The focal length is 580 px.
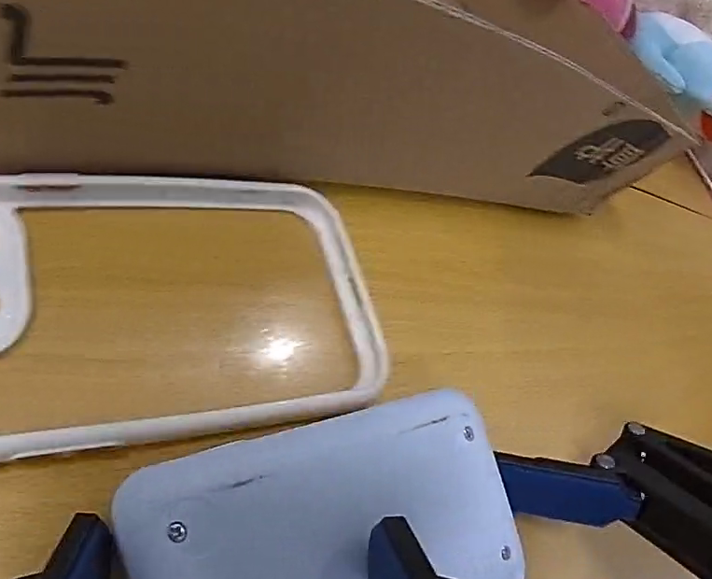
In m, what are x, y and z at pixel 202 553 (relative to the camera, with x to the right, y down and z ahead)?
(-0.029, 0.051, 0.099)

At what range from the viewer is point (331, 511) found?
11.6cm

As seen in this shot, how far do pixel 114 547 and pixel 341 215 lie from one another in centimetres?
13.3

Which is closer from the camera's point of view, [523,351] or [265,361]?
[265,361]

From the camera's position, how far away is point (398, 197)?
0.729 feet

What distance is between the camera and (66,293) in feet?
0.433

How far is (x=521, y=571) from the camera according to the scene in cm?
13.8

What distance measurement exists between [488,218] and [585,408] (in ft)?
0.303

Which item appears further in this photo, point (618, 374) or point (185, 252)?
point (618, 374)

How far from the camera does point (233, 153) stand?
0.532 feet

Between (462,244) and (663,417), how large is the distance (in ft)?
0.509

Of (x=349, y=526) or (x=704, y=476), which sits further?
(x=704, y=476)

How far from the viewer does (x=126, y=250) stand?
0.148 m

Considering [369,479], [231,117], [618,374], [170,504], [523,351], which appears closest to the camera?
[170,504]

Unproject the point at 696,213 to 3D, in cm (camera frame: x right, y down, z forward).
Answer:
(34.5, -8.7, 50.1)

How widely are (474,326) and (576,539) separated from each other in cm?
9.1

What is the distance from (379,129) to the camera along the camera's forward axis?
0.174 metres

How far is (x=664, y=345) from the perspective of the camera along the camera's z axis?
31.1cm

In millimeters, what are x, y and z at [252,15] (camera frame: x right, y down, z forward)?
(-20, -61, 116)

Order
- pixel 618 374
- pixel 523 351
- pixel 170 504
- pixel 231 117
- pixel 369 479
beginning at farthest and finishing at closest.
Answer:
pixel 618 374 → pixel 523 351 → pixel 231 117 → pixel 369 479 → pixel 170 504

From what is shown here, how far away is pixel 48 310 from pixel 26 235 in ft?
0.076

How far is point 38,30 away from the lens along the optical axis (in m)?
0.096

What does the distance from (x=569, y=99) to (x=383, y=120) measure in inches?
2.73
